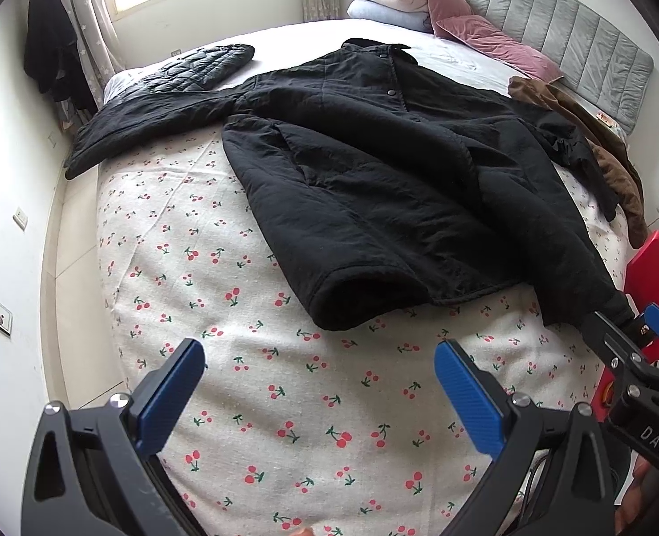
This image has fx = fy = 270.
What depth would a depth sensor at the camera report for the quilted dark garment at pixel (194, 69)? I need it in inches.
about 17.8 in

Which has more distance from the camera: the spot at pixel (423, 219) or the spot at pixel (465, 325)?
the spot at pixel (423, 219)

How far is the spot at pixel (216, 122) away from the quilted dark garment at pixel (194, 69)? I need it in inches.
about 11.3 in

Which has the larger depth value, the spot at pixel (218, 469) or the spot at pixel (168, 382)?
the spot at pixel (218, 469)

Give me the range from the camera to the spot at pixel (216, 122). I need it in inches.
about 13.9 in

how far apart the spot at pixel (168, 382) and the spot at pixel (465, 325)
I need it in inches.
about 8.4 in

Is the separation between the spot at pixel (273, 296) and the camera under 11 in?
yep

